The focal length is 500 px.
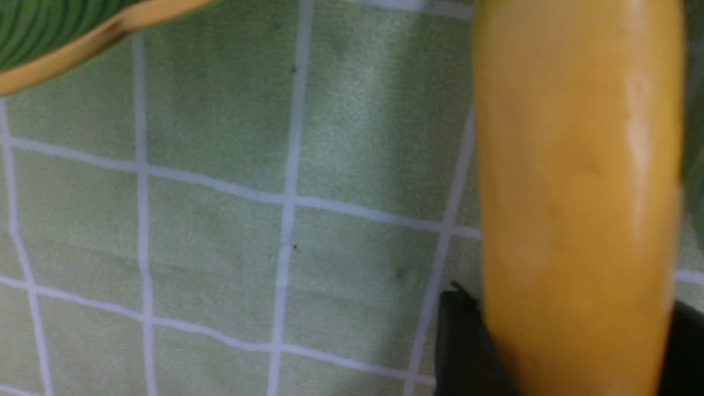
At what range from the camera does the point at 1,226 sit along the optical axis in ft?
0.50

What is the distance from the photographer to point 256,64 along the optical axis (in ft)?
0.37

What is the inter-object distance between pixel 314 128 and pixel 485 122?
1.80 inches

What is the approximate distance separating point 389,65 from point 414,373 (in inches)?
3.26

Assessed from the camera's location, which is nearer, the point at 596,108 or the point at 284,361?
the point at 596,108

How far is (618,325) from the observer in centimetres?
8.3

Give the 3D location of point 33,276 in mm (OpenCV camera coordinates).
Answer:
(-102, 23, 158)

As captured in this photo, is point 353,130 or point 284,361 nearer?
point 353,130

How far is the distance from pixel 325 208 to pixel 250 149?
0.02m

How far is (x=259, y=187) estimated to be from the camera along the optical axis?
128mm

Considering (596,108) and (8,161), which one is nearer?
(596,108)

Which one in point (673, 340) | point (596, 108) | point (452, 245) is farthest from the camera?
point (452, 245)

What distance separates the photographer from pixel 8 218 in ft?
0.50

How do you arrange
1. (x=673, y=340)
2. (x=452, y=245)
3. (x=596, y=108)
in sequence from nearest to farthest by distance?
(x=596, y=108) < (x=673, y=340) < (x=452, y=245)

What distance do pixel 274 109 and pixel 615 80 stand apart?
0.238 feet

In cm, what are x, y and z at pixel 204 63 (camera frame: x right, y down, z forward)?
(-3.5, -3.3, 11.6)

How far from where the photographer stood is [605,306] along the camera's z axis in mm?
82

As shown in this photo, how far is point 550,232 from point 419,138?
0.04 metres

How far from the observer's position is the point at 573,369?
0.09m

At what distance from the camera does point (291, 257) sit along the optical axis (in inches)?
5.28

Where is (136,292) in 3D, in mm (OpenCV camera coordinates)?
(-66, 26, 150)

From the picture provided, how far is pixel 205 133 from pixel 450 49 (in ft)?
0.20

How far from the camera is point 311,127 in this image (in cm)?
11.7
